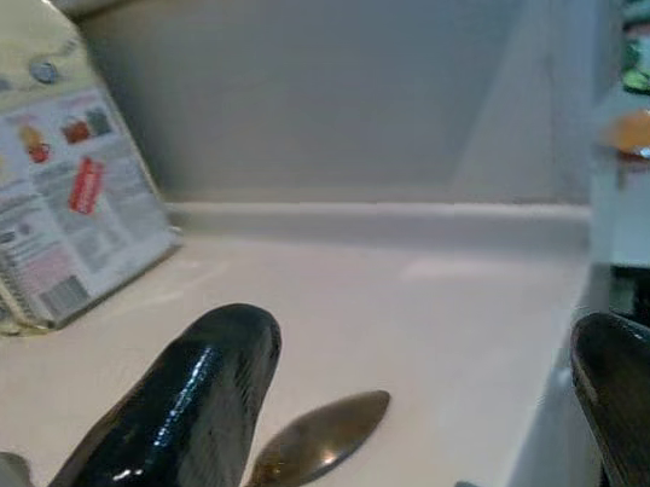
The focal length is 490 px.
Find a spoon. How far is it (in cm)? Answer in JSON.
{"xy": [321, 438], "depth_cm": 21.3}
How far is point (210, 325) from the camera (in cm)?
8.3
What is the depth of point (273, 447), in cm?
21.3
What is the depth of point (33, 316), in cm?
34.8
